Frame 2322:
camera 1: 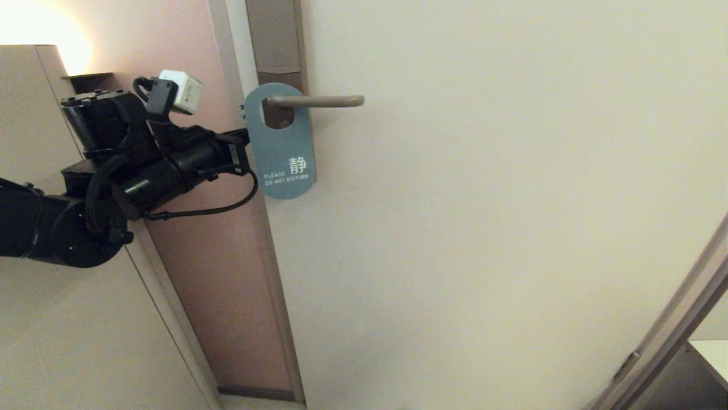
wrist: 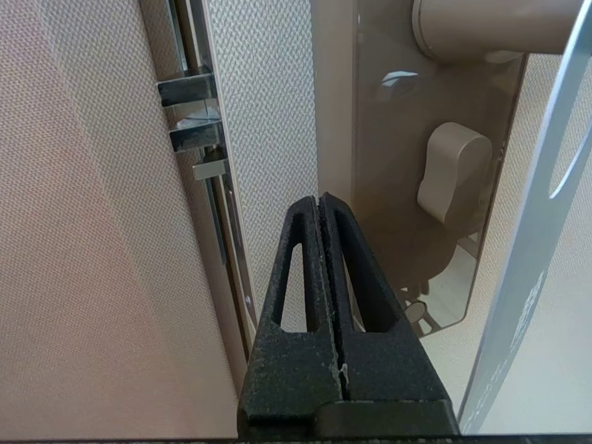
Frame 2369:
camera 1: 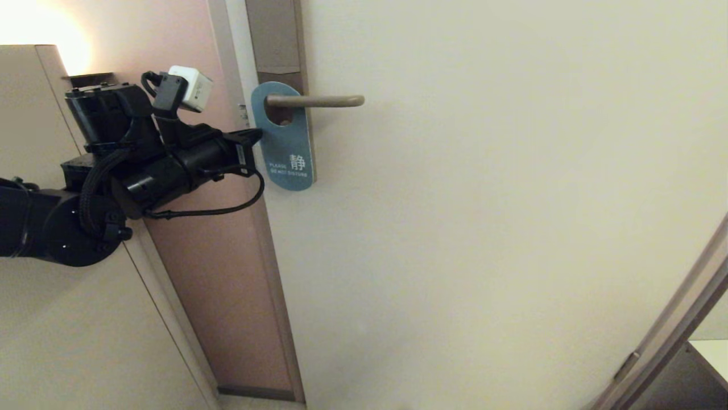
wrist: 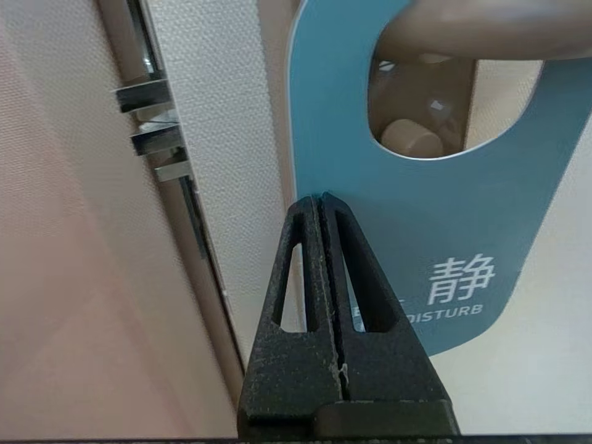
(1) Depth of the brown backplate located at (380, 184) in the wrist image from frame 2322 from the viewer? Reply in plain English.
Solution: Looking through the camera, the brown backplate located at (380, 184) in the wrist image from frame 2322 is about 5.7 in away.
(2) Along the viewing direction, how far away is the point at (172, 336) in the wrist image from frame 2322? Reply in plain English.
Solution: In camera coordinates, the point at (172, 336) in the wrist image from frame 2322 has a depth of 8.8 in.
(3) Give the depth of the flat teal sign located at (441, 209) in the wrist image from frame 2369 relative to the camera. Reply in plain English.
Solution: Looking through the camera, the flat teal sign located at (441, 209) in the wrist image from frame 2369 is about 5.6 in away.
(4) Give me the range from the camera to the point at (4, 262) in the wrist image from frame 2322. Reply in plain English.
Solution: The camera is separated from the point at (4, 262) in the wrist image from frame 2322 by 7.1 in.
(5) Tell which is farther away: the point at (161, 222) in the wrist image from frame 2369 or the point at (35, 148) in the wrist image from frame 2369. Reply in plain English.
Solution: Comparing the point at (161, 222) in the wrist image from frame 2369 with the point at (35, 148) in the wrist image from frame 2369, the object at greater depth is the point at (161, 222) in the wrist image from frame 2369.
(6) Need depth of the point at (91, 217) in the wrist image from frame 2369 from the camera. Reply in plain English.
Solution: Along the camera's viewing axis, the point at (91, 217) in the wrist image from frame 2369 is 7.5 in out.
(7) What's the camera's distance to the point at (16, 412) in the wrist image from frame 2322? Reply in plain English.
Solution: Looking through the camera, the point at (16, 412) in the wrist image from frame 2322 is about 9.1 in away.
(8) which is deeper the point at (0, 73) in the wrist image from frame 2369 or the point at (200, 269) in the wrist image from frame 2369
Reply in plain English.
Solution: For the point at (0, 73) in the wrist image from frame 2369 versus the point at (200, 269) in the wrist image from frame 2369, the deeper object is the point at (200, 269) in the wrist image from frame 2369.
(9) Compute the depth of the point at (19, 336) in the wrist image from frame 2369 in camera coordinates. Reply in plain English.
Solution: The point at (19, 336) in the wrist image from frame 2369 lies at roughly 8.7 in from the camera.
